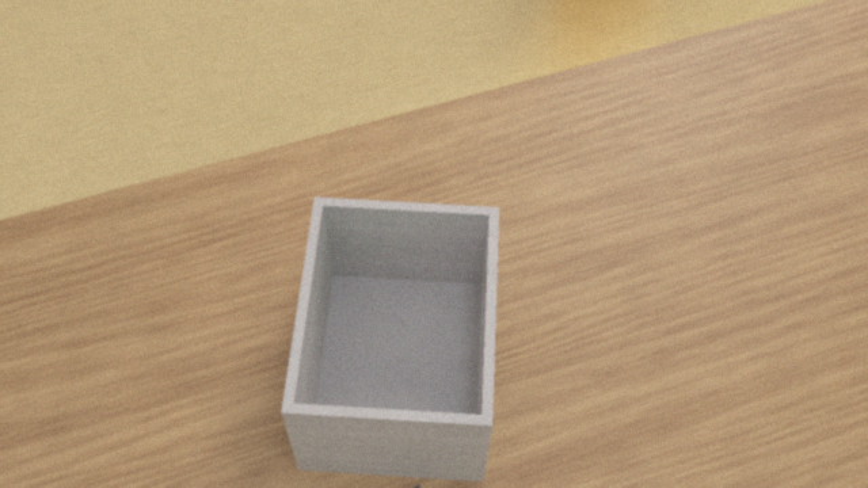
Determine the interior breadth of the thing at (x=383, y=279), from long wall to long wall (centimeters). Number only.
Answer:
12.9
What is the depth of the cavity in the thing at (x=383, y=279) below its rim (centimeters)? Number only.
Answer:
10.6
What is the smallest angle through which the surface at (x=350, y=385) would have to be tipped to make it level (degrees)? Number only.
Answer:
0
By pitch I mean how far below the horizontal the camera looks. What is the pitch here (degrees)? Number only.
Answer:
58
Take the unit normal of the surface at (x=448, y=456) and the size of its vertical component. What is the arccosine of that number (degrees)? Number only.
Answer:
90
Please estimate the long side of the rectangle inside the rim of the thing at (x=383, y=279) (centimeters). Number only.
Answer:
16.4
